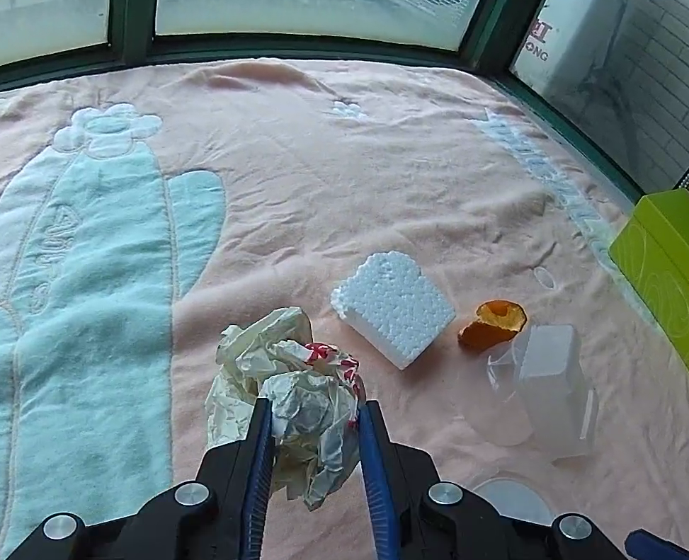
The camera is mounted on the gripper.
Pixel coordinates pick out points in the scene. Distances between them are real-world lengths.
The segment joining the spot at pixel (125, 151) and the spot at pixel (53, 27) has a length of 24.2 cm.
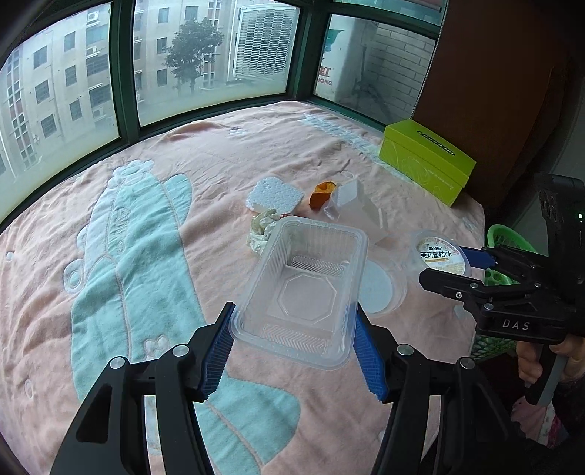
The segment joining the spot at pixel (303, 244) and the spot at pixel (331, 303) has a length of 4.5 cm.
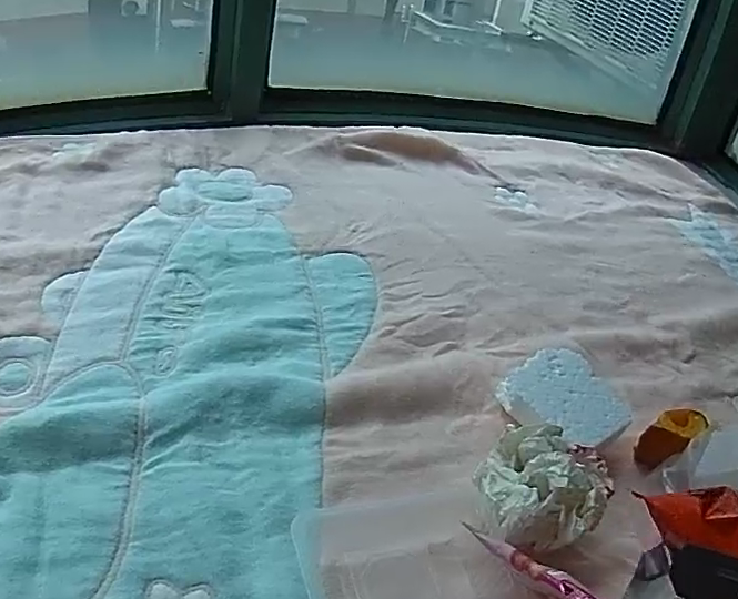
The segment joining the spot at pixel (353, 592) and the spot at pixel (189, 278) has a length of 23.1 cm.
